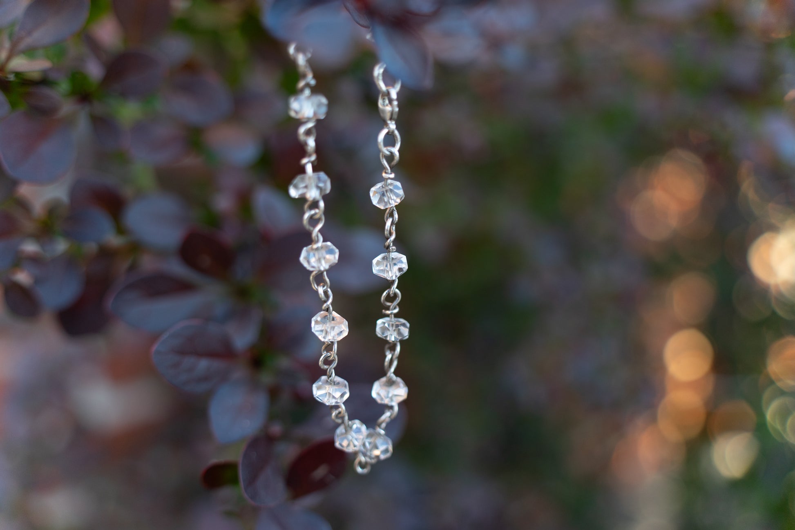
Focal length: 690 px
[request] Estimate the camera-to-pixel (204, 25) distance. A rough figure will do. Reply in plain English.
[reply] Pixel (204, 25) sits about 20 centimetres away.
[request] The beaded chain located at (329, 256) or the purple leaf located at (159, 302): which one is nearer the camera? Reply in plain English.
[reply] The beaded chain sits closer.
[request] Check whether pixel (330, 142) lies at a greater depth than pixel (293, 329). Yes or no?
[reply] yes
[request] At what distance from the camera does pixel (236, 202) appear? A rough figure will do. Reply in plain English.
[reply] 19 centimetres, roughly.
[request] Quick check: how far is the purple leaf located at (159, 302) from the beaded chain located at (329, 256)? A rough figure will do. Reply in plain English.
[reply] That's roughly 5 centimetres.
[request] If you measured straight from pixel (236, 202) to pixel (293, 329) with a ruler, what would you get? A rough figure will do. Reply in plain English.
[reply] Roughly 5 centimetres in a straight line.
